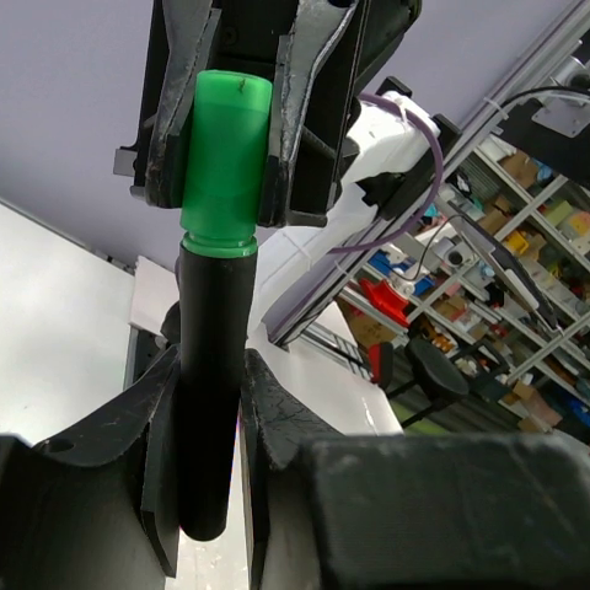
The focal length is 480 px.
Planning a pinch grasp on the green cap: how wide is it? 0.6 inches
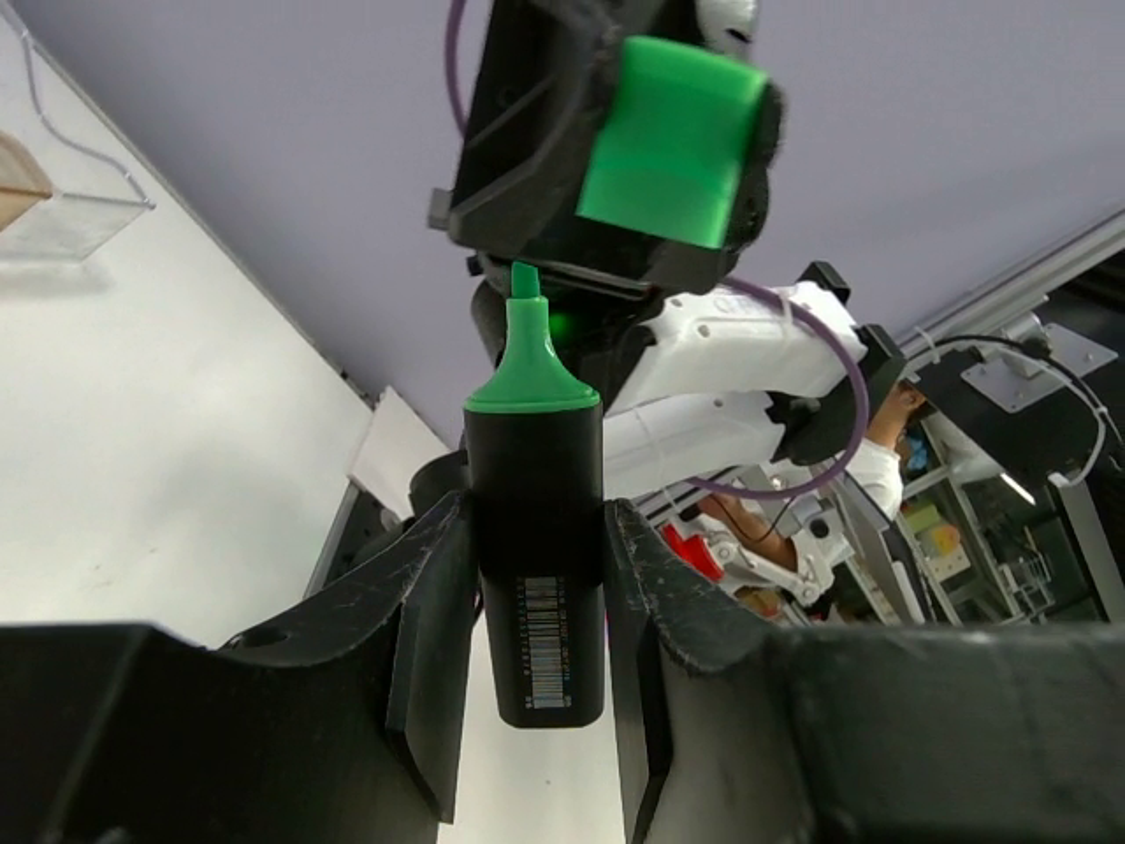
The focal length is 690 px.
Planning a pinch grasp on the green-capped highlighter: how wide is it? 1.0 inches
